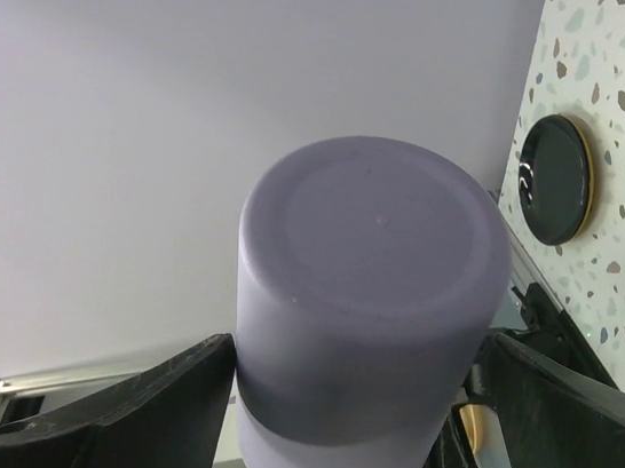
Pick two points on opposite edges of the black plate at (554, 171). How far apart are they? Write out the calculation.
Actual size ≈ 14.6 cm
Opposite edges: (556, 114), (556, 244)
Apparent size = 244 - 114 = 130 px
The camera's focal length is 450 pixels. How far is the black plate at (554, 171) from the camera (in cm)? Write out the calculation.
Distance = focal length · actual size / apparent size = 450 · 14.6 / 130 = 50.5 cm
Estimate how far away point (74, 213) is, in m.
0.644
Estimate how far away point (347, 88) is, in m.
0.586
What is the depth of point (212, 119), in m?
0.582
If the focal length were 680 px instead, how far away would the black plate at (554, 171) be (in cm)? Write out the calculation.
Distance = focal length · actual size / apparent size = 680 · 14.6 / 130 = 76.4 cm
